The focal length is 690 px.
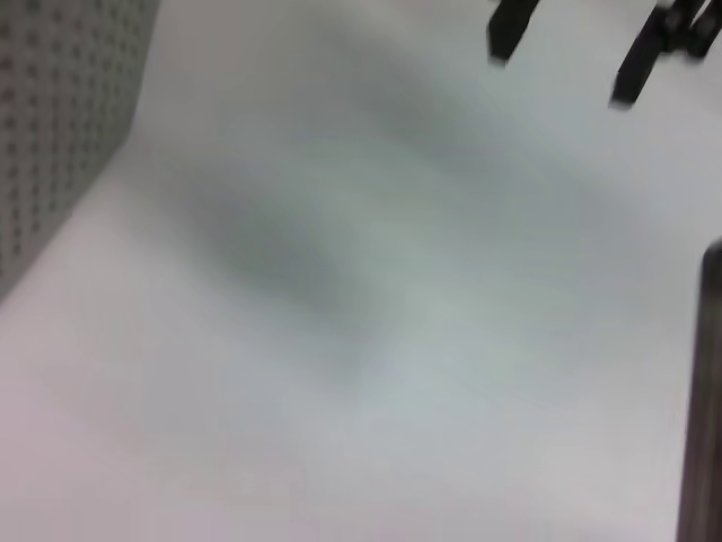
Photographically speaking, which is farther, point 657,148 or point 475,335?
point 657,148

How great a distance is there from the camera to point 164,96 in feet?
1.055

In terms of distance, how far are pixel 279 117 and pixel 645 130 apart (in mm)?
265

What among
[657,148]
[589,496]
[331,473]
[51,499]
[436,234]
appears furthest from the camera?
[657,148]

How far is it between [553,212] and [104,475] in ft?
0.888

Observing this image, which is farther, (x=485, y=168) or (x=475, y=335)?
(x=485, y=168)

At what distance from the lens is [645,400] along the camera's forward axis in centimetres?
34.5

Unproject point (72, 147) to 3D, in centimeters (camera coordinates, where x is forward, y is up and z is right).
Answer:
(21.9, 4.0, -8.8)

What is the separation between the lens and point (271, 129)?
33.7 cm

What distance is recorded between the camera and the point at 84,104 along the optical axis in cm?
20.7

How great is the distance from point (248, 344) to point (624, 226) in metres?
0.246

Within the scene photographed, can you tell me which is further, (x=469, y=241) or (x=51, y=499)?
(x=469, y=241)

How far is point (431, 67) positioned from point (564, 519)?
26.0 centimetres

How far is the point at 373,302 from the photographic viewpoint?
0.310 m

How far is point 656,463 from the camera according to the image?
12.89 inches

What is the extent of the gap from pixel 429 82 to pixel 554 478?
0.753 feet

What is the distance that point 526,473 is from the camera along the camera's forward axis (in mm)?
297

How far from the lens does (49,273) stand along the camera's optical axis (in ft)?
0.849

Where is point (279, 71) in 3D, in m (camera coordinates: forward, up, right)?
(0.360, 0.106, -0.039)

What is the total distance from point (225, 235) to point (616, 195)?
0.248 meters

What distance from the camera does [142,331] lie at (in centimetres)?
26.3

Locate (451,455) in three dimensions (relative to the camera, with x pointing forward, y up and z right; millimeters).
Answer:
(287, -75, 41)

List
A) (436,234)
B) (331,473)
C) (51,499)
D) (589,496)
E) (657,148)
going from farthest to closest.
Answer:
(657,148), (436,234), (589,496), (331,473), (51,499)
